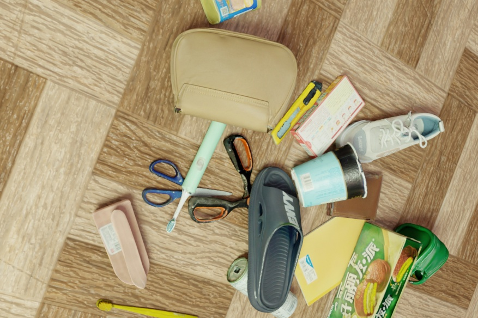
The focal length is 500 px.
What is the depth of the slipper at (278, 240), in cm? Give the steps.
Edges: (275, 166), (272, 312)
Physical size across the view ≈ 26.4 cm
Size in the image = √((275 − 272)² + (312 − 166)²) = 146 px
Depth = focal length × physical size ÷ size in the image = 500 × 26.4 ÷ 146 = 90.4 cm
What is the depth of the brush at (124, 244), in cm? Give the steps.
Edges: (112, 203), (141, 289)
Physical size across the view ≈ 14.6 cm
Size in the image = √((141 − 112)² + (289 − 203)²) = 91 px
Depth = focal length × physical size ÷ size in the image = 500 × 14.6 ÷ 91 = 80.2 cm
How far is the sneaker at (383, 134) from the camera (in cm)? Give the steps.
Edges: (337, 146), (440, 118)
Physical size across the view ≈ 21.9 cm
Size in the image = √((440 − 337)² + (146 − 118)²) = 107 px
Depth = focal length × physical size ÷ size in the image = 500 × 21.9 ÷ 107 = 102.3 cm
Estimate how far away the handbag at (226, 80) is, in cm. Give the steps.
Edges: (170, 80), (296, 80)
Physical size across the view ≈ 20.5 cm
Size in the image = 296 − 170 = 126 px
Depth = focal length × physical size ÷ size in the image = 500 × 20.5 ÷ 126 = 81.3 cm
